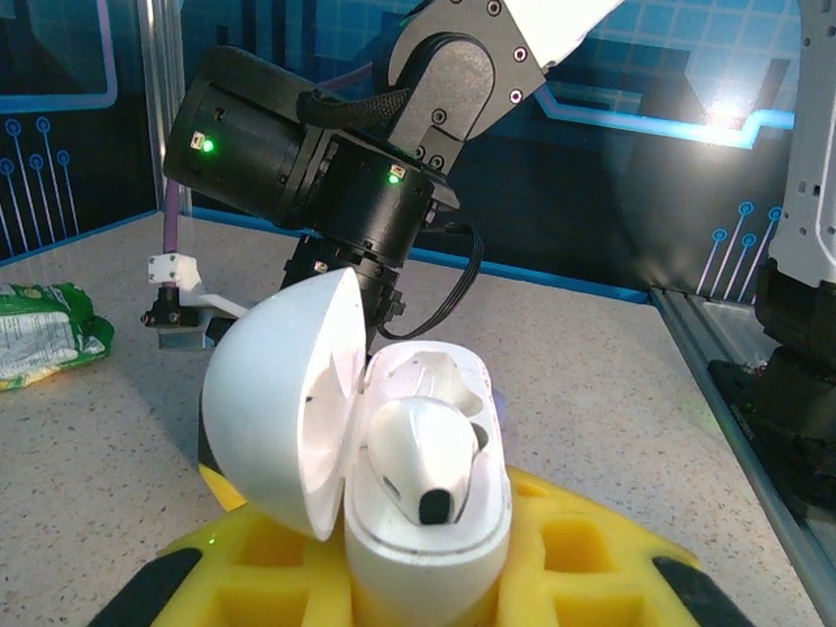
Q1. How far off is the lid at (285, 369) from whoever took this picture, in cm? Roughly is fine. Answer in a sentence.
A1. In camera coordinates, the lid at (285, 369) has a depth of 6 cm.

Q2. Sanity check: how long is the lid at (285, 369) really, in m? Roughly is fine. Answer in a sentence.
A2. Lengthwise, the lid at (285, 369) comes in at around 0.03 m.

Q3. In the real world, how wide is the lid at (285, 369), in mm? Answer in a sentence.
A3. The estimated width of the lid at (285, 369) is 20 mm.

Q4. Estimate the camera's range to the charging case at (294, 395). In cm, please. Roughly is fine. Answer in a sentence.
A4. The camera sees the charging case at (294, 395) at a depth of 6 cm.

